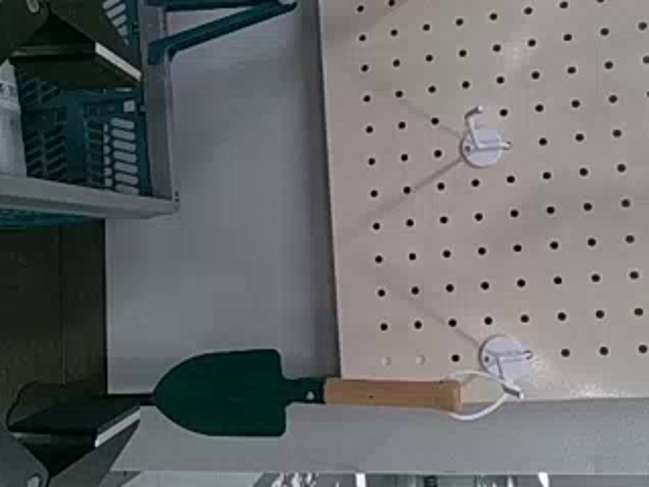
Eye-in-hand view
Q1. Length of the straight line joining the crate at pixel 74,122 and the spot at pixel 357,37?
A) 14cm B) 26cm
A1. B)

Q2. Estimate the true distance between the spot at pixel 603,80 and the spot at pixel 609,92. Give it in centimeters. Roughly is fine.
A2. 1cm.

Q3. The crate at pixel 74,122: more than 88cm from the lens or not?
A) No B) Yes
A3. A)

Q4. I'm trying to figure out if the spot at pixel 274,305 or the spot at pixel 631,189 is closer to the camera. Which?
A) the spot at pixel 274,305 B) the spot at pixel 631,189
A4. B)

